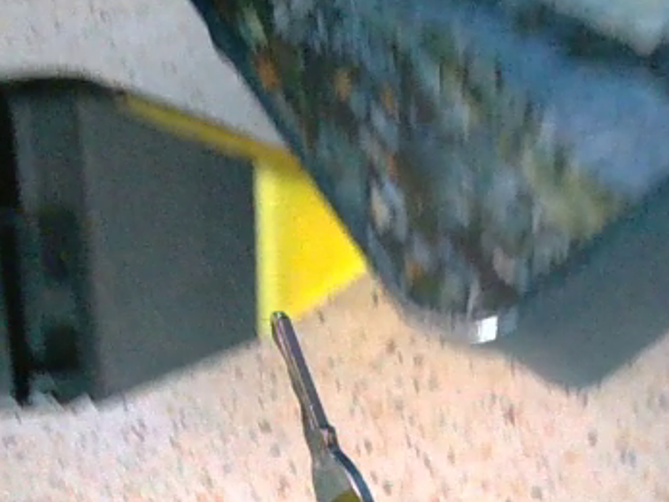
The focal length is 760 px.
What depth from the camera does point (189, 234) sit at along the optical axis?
0.476ft

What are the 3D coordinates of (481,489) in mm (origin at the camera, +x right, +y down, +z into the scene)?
(37, 60, 187)

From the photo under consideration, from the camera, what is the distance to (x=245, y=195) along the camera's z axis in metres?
0.14

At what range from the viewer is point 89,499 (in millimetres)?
264

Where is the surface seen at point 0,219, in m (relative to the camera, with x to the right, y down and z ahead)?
(-0.063, -0.006, 0.144)

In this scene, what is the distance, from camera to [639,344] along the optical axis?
16.5 centimetres

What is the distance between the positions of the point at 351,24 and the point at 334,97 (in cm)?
1.5

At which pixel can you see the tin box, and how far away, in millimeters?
(598,91), 116 millimeters

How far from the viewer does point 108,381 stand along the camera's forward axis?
0.489 ft

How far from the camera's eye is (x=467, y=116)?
12.8 cm

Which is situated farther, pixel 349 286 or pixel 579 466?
pixel 349 286

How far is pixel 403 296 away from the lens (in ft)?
0.41

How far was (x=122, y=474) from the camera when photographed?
0.847 feet

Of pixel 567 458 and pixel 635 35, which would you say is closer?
pixel 635 35

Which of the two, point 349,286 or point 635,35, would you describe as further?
point 349,286

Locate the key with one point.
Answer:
(305, 406)

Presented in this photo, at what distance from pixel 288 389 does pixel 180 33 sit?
15.1 cm

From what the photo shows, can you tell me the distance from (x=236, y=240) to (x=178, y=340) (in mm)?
23

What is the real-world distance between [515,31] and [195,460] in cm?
17.2
